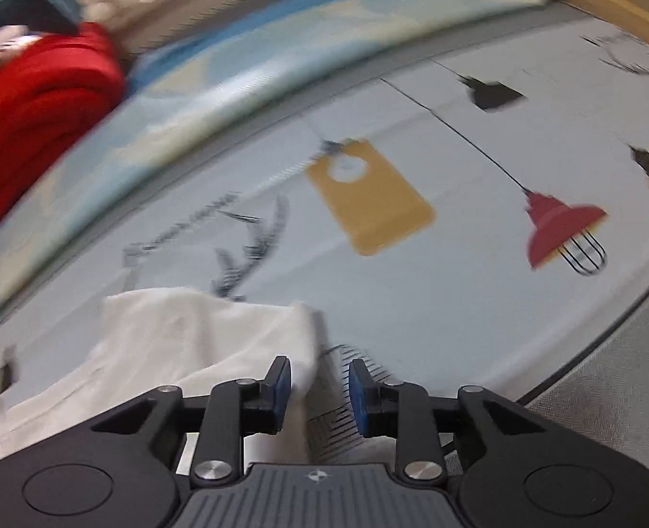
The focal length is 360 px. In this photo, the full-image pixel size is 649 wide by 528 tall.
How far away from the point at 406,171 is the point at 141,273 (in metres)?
0.236

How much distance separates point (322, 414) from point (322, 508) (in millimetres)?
139

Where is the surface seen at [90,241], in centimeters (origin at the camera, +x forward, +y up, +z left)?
(34.4, 2.9, 26.5)

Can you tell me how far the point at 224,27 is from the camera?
64.0 centimetres

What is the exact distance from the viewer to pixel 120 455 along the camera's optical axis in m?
0.053

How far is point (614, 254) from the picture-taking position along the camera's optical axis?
6.91 inches

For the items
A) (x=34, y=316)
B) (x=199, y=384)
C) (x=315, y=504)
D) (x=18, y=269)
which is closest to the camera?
(x=315, y=504)

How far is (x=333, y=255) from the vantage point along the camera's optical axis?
9.31 inches

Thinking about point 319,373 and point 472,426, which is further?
point 319,373

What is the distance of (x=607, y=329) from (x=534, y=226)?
0.272 feet

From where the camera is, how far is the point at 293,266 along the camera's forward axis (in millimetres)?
241

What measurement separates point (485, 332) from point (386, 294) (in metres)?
0.063

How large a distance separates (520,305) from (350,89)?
0.924 ft

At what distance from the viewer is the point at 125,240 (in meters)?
0.319

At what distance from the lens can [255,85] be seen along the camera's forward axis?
387 mm

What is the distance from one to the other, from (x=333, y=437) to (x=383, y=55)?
1.343 ft

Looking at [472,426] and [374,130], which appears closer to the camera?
[472,426]

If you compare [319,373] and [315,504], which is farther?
[319,373]

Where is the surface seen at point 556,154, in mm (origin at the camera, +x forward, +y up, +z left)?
(231, 89, -183)

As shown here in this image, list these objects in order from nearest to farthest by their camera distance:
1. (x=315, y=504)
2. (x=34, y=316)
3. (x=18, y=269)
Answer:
(x=315, y=504)
(x=34, y=316)
(x=18, y=269)

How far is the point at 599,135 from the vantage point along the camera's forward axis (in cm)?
22.9

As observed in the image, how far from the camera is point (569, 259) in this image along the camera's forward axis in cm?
18.5

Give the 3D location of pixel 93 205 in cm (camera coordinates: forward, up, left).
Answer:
(36.4, 7.5, 27.8)
